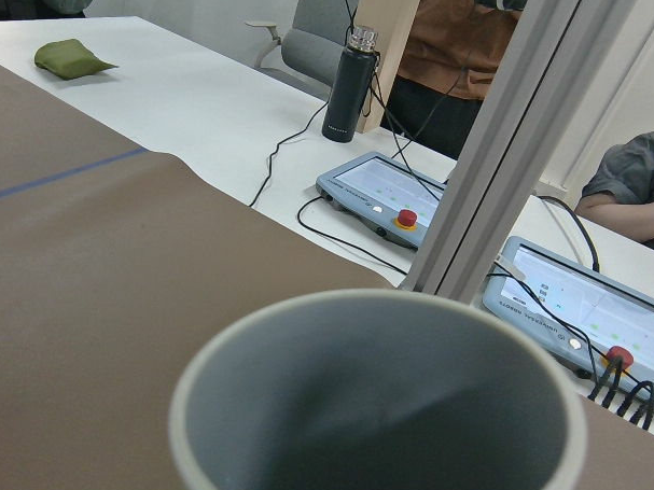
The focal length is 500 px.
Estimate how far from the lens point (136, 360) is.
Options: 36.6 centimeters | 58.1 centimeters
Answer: 36.6 centimeters
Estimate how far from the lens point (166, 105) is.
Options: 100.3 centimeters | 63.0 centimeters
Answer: 100.3 centimeters
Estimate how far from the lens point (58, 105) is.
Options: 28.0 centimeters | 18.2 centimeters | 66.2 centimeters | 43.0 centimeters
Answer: 66.2 centimeters
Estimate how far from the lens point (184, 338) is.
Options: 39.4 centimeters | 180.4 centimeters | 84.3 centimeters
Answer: 39.4 centimeters
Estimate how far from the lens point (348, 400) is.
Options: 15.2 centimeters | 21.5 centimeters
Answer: 15.2 centimeters
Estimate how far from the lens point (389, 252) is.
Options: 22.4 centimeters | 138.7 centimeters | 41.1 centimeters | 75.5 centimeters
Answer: 75.5 centimeters
